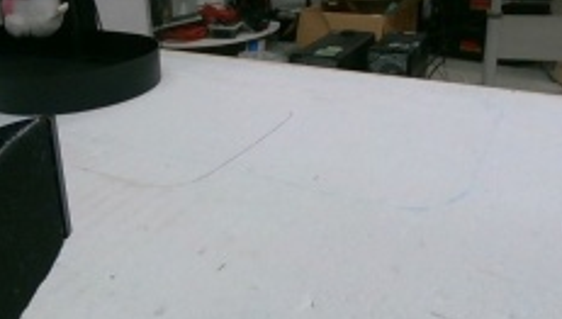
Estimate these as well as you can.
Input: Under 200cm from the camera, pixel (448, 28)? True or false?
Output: false
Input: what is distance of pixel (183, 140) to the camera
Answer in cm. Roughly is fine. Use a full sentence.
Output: The range from the camera to pixel (183, 140) is 34cm.
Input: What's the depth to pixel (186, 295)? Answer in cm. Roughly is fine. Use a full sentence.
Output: Looking through the camera, pixel (186, 295) is about 21cm away.
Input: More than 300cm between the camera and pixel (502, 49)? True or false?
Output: false
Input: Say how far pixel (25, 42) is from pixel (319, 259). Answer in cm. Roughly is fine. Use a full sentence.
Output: A straight line from pixel (25, 42) to pixel (319, 259) would be 50cm long.
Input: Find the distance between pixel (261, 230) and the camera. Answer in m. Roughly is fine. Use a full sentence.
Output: Pixel (261, 230) appears at a camera distance of 0.24m.
